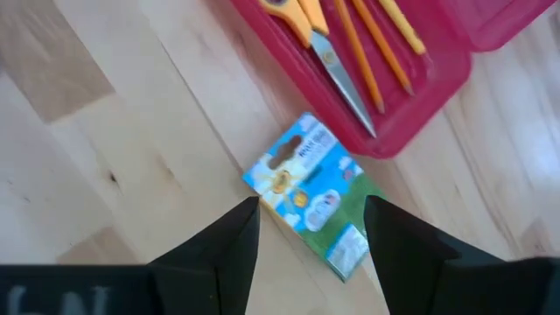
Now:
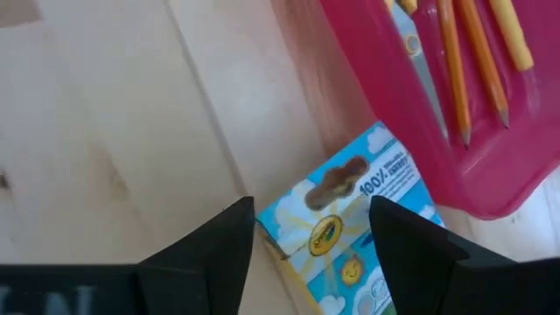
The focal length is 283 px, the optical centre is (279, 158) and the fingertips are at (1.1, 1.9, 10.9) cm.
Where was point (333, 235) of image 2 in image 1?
[285, 181]
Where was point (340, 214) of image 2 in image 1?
[288, 169]
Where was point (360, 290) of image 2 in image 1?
[308, 209]
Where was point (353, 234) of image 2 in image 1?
[297, 179]
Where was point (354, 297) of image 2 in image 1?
[305, 213]
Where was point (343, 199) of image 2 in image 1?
[288, 161]
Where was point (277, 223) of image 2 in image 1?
[253, 178]
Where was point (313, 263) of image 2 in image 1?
[277, 198]
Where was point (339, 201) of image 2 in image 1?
[286, 162]
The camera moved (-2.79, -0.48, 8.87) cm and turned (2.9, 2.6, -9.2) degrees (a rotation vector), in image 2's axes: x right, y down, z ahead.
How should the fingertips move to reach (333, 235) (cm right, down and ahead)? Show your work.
Same point in image 1: (285, 181)
Lens distortion: small
Corrected for the turn = (285, 181) rotated by (-2.9, -2.6, 9.2) degrees = (267, 195)
Shift in x = 267 − 333 = -66 px
Pixels from centre = 267 − 279 = -12 px
Depth = (focal length × move right − pixels from centre × move ahead) / shift = (283 × (-2.79) − (-12) × 8.87) / (-66) = (-789.57 − (-106.44)) / (-66) = -683.13 / (-66) = 10.4 cm
Right of the camera = (x − centre x) × depth / focal length = (333 − 279) × 10.4 / 283 = 2.0 cm
Down from the camera = (y − centre y) × depth / focal length = (235 − 158) × 10.4 / 283 = 2.8 cm
Offset = (right, down, depth) − fingertips = (2.0, 2.8, 10.4) − (1.1, 1.9, 10.9) = (0.9, 0.9, -0.5) cm
Between the fingers? yes
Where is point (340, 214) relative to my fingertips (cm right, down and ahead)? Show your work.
Same point in image 1: (288, 169)
Lens distortion: small
Corrected for the turn = (288, 169) rotated by (-2.9, -2.6, 9.2) degrees = (272, 184)
Shift in x = 272 − 340 = -68 px
Pixels from centre = 272 − 279 = -7 px
Depth = (focal length × move right − pixels from centre × move ahead) / shift = (283 × (-2.79) − (-7) × 8.87) / (-68) = (-789.57 − (-62.09)) / (-68) = -727.48 / (-68) = 10.7 cm
Right of the camera = (x − centre x) × depth / focal length = (340 − 279) × 10.7 / 283 = 2.3 cm
Down from the camera = (y − centre y) × depth / focal length = (214 − 158) × 10.7 / 283 = 2.1 cm
Offset = (right, down, depth) − fingertips = (2.3, 2.1, 10.7) − (1.1, 1.9, 10.9) = (1.2, 0.2, -0.2) cm
Between the fingers? yes
